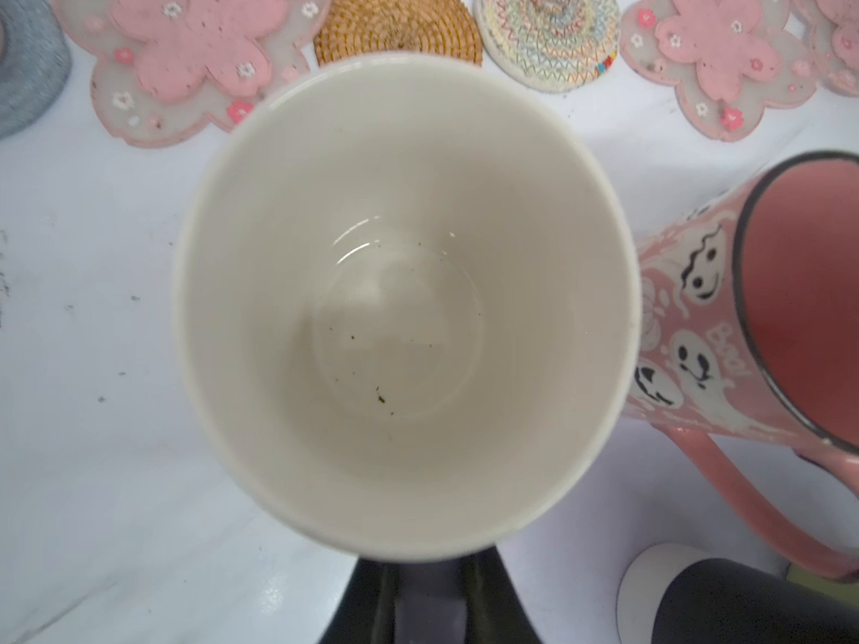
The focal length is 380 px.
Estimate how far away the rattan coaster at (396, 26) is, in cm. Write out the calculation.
Physical span: about 10.0 cm
Edges: (322, 25), (477, 25)
Apparent span = 477 - 322 = 155 px
Depth = focal length * physical span / apparent span = 380 * 10.0 / 155 = 24.5 cm
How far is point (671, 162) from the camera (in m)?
0.26
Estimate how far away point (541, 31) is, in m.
0.25
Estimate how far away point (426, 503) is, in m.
0.07
